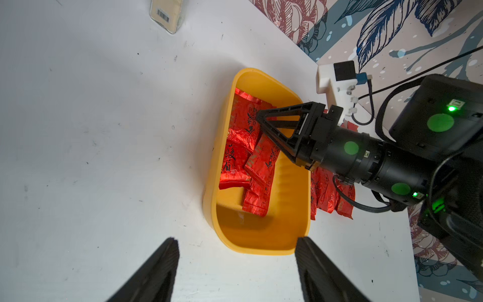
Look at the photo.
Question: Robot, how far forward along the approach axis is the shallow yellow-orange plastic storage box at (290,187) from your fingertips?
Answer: 171 mm.

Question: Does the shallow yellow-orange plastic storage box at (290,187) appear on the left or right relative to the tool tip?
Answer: Right.

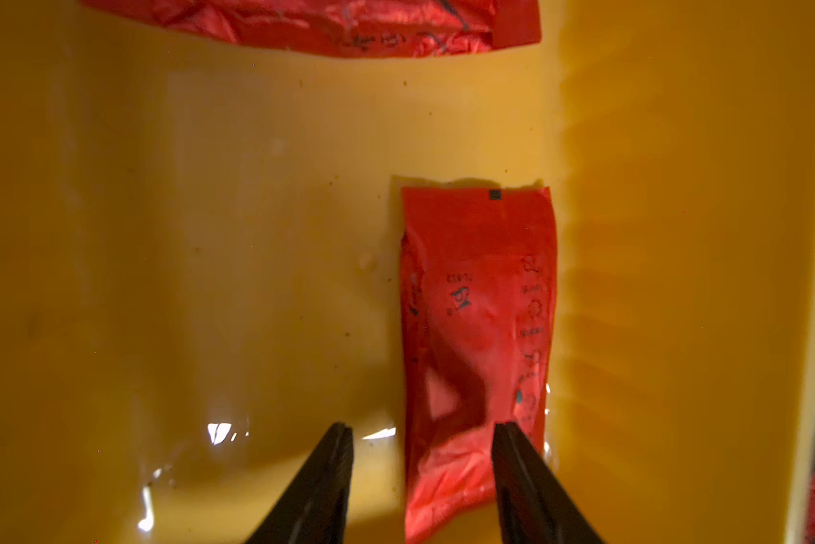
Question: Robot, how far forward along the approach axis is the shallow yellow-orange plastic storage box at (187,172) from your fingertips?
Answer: 19 mm.

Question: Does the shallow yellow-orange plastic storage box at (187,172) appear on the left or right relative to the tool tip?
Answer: Left.

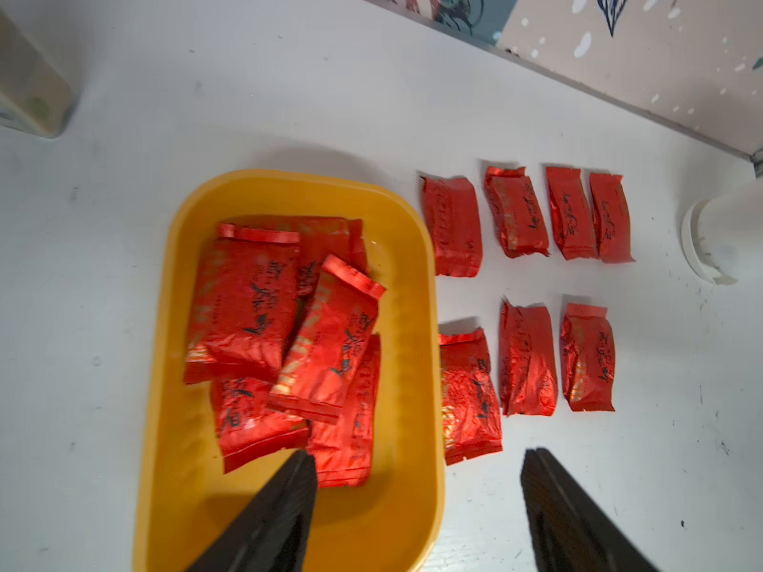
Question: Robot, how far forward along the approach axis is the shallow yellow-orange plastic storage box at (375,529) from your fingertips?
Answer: 66 mm.

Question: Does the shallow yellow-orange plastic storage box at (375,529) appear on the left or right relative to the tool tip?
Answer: Left.

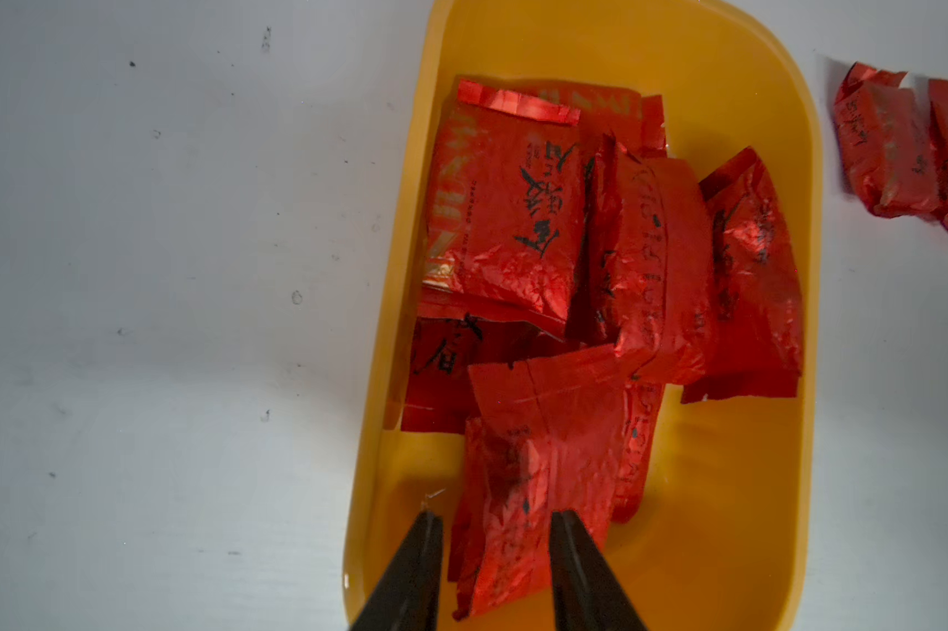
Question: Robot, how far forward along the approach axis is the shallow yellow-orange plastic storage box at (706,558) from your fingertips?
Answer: 43 mm.

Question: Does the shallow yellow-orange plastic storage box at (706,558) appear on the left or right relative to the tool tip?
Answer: Right.

